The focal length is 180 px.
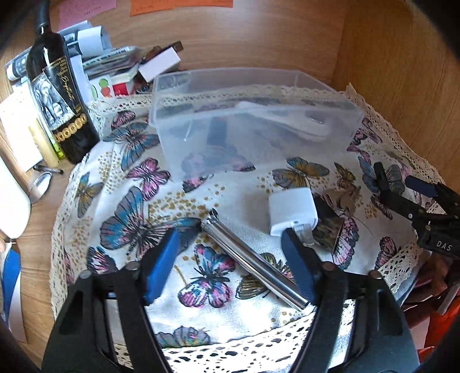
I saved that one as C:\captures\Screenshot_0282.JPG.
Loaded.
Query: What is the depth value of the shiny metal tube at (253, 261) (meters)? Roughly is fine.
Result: 0.12 m
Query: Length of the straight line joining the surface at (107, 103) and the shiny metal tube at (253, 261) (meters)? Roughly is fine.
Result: 0.30 m
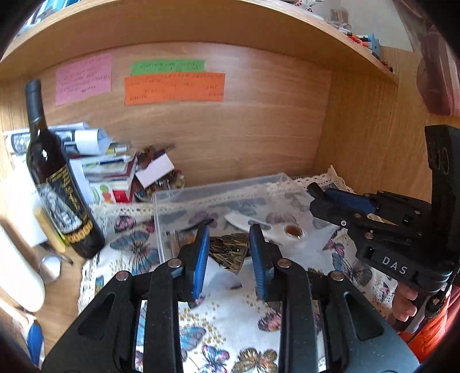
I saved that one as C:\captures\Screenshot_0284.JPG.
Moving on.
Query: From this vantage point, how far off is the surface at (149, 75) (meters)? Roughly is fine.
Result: 0.26 m
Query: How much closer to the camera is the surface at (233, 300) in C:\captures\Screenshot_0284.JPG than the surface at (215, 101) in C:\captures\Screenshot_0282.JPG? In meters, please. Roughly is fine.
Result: 0.10 m
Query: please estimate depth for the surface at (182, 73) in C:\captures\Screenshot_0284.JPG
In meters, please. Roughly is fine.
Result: 0.28 m
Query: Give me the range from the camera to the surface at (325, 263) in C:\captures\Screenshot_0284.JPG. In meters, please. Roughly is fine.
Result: 0.25 m
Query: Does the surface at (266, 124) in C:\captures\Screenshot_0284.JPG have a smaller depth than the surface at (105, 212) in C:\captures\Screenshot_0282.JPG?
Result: no
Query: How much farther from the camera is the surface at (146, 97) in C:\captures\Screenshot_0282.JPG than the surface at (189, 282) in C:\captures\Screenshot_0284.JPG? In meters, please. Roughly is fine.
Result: 0.17 m
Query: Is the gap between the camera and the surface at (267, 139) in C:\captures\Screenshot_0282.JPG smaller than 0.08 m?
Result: no
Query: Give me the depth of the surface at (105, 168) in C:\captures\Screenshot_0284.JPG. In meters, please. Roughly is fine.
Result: 0.23 m
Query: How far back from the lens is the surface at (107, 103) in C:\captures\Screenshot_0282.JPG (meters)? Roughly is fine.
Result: 0.21 m
